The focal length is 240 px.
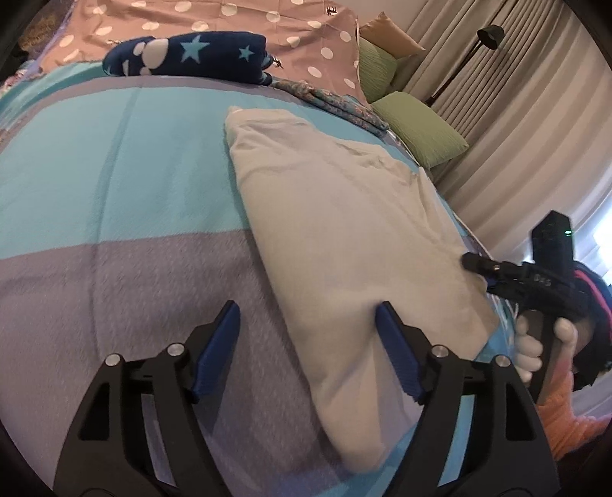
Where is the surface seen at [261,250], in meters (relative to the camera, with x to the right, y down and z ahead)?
(-0.025, 0.004, 0.130)

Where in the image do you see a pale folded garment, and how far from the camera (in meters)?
(344, 245), 0.147 meters

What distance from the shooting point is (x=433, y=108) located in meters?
1.084

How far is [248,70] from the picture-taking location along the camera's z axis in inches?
12.35

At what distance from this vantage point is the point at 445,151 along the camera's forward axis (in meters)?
0.889

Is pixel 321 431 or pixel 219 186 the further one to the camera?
pixel 219 186

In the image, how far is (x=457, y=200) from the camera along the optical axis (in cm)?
111.4

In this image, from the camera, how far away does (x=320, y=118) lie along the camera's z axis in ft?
1.095

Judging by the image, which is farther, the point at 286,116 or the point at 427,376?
the point at 286,116

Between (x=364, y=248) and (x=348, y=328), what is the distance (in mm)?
65

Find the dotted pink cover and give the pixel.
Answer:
(298,27)

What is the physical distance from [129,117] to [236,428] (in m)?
0.264

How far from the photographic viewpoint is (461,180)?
1070 mm

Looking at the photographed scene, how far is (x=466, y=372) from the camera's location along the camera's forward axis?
0.062 metres

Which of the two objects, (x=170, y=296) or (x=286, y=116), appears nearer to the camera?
(x=170, y=296)

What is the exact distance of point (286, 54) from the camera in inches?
28.89

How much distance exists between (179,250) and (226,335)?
57mm

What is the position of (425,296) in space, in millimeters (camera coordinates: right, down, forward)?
(91, 41, 160)

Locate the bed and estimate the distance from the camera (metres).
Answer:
(115,171), 0.123 metres

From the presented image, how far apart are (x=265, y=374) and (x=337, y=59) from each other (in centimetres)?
125.3
